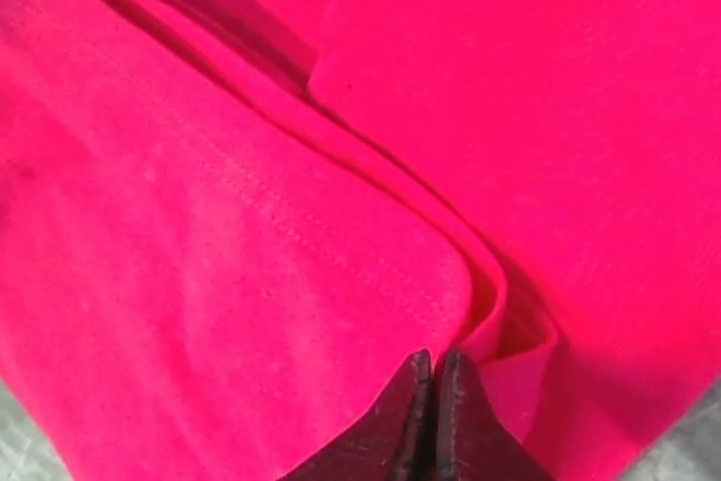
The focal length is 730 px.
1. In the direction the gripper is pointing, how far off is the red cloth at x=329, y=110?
For the fingertips to be even with the red cloth at x=329, y=110, the arm must advance 58 millimetres.
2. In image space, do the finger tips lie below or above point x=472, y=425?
In the picture, the finger tips are above point x=472, y=425.
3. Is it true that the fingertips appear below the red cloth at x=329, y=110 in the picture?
Yes.
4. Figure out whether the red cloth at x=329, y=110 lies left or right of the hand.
The red cloth at x=329, y=110 is positioned to the gripper's left.
